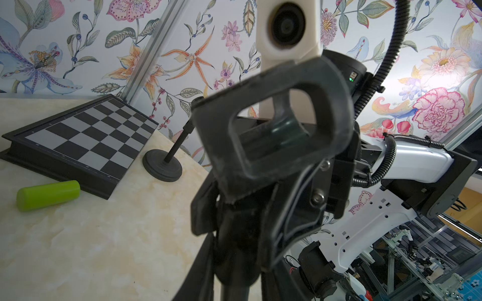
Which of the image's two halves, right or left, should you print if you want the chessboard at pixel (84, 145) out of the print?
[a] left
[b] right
[b]
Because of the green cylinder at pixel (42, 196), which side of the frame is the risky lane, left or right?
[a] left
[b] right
[a]
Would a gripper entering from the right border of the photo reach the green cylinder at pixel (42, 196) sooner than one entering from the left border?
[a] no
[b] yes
[a]
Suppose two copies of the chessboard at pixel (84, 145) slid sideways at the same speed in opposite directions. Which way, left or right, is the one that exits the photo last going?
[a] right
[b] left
[a]
